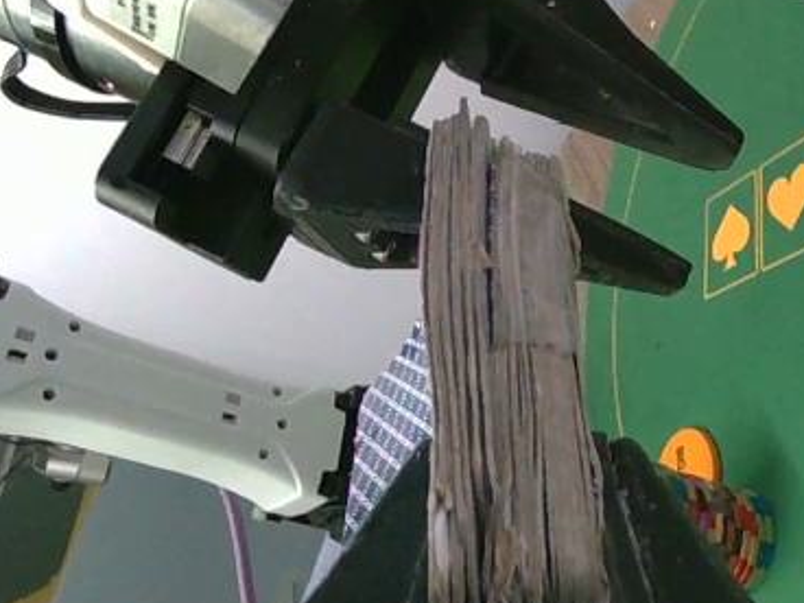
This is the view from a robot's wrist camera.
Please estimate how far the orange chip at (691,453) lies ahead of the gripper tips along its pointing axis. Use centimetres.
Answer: 23.4 cm
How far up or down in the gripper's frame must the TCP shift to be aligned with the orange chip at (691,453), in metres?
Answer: Down: 0.210 m
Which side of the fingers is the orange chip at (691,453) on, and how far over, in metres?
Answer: Right: 0.077 m
